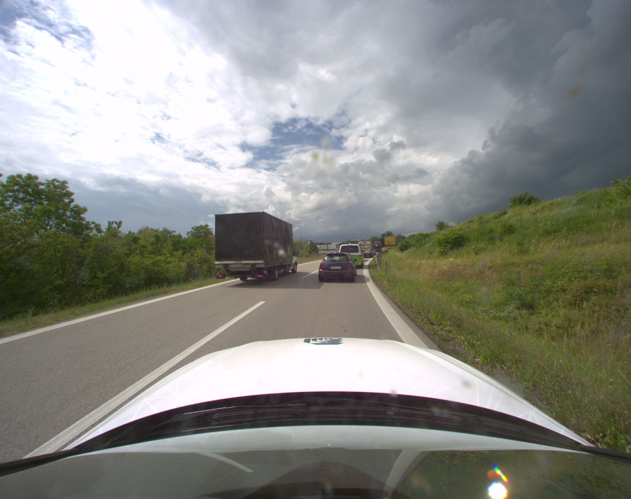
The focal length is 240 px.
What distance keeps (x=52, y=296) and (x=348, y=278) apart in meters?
12.8

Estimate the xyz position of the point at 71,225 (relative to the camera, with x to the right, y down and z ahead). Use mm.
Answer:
(-16888, -1549, 16029)

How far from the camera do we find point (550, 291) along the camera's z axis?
6295mm

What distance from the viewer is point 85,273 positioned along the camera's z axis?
39.3 feet

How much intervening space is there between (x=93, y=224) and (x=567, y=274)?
2646cm

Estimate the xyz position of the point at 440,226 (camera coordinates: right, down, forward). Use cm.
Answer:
(3666, -645, 7156)

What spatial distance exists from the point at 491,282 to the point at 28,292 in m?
17.2

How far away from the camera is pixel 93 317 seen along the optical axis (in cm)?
568

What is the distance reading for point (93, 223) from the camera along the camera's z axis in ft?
58.6

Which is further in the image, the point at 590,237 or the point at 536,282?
the point at 590,237

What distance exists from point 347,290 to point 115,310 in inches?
275

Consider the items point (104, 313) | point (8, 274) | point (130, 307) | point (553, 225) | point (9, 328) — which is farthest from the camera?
point (553, 225)

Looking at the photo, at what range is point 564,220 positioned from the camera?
13.0m

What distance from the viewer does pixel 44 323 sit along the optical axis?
517 centimetres

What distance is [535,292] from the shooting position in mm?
6478

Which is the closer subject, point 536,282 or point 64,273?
point 536,282

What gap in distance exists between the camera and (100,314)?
5.94 meters

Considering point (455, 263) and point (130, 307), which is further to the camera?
point (455, 263)

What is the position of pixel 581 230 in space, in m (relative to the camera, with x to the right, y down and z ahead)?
(13.56, -0.91, 12.24)

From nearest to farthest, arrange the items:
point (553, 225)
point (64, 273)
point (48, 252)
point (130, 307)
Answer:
1. point (130, 307)
2. point (48, 252)
3. point (64, 273)
4. point (553, 225)

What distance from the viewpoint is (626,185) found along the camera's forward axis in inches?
595

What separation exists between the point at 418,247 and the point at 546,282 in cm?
3253

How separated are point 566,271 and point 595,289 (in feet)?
3.56
